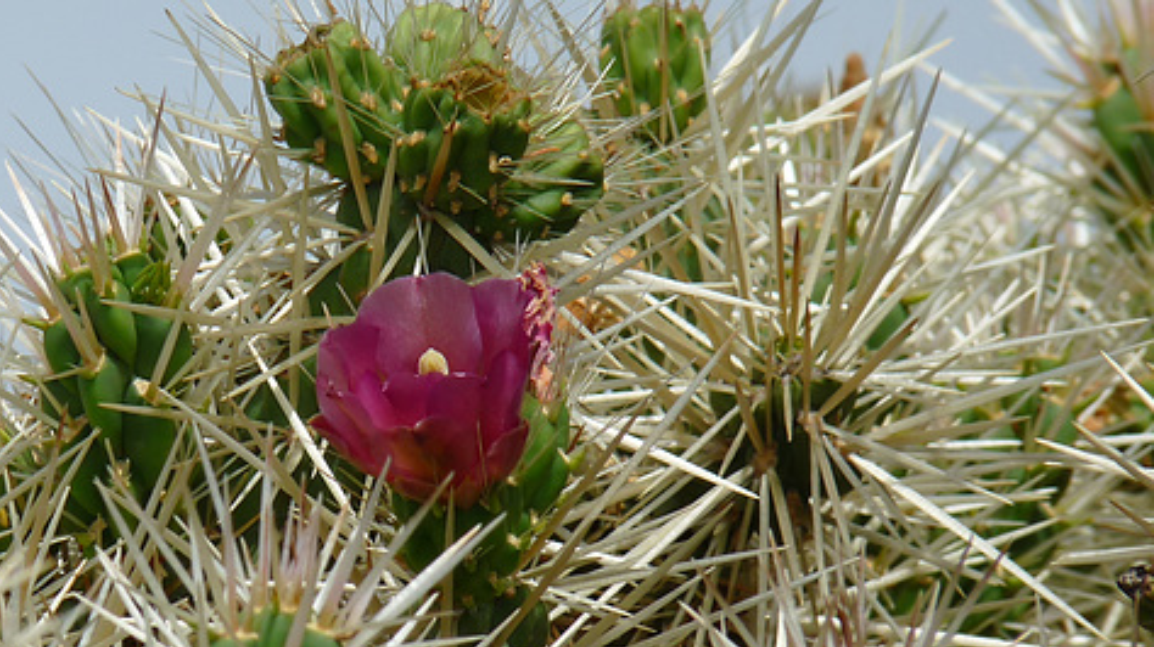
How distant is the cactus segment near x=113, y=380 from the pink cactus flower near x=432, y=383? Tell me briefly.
About 10.1 cm, straight-line.
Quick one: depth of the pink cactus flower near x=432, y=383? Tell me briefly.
Roughly 43.9 cm from the viewpoint.
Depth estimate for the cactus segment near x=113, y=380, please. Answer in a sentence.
I'd estimate 51.4 cm.
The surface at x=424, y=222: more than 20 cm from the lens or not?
yes
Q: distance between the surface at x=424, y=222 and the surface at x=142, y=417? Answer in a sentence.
They're about 7.5 cm apart.
